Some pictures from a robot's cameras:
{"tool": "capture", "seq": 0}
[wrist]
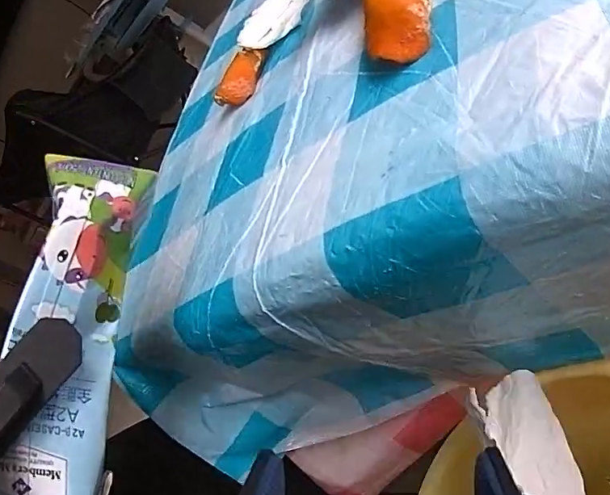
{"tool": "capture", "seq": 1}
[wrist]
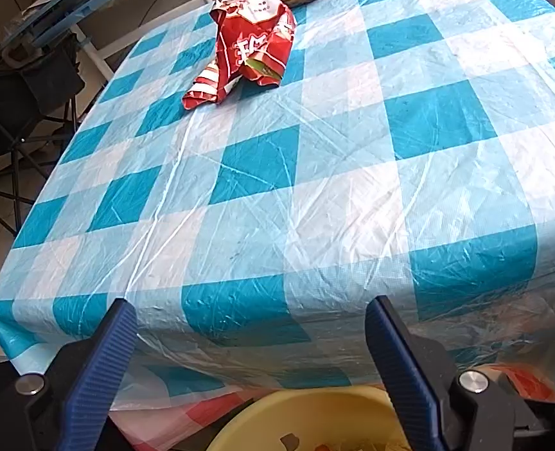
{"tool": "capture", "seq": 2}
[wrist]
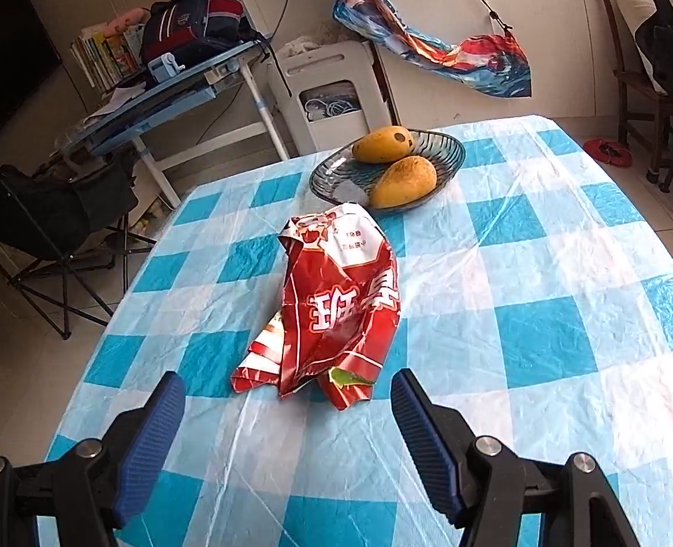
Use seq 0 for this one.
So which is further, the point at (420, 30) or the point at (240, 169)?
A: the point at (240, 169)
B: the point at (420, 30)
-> A: the point at (240, 169)
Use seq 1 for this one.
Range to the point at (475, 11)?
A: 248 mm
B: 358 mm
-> A: 248 mm
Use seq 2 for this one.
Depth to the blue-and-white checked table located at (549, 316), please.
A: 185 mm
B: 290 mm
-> A: 185 mm
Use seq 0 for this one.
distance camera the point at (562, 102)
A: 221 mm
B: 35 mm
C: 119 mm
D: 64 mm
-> C: 119 mm
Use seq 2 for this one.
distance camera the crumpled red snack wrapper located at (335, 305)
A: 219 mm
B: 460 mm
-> A: 219 mm
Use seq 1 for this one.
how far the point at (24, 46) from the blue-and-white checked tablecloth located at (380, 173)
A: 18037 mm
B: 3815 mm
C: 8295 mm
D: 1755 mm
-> D: 1755 mm
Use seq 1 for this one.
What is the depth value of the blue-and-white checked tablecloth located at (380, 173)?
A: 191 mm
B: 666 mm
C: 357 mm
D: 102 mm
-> A: 191 mm
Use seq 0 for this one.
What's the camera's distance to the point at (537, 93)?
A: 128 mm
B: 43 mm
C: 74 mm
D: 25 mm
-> A: 128 mm
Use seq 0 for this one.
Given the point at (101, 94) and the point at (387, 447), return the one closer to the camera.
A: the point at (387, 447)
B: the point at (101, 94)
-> A: the point at (387, 447)
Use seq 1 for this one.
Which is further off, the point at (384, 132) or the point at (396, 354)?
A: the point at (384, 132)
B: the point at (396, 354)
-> A: the point at (384, 132)
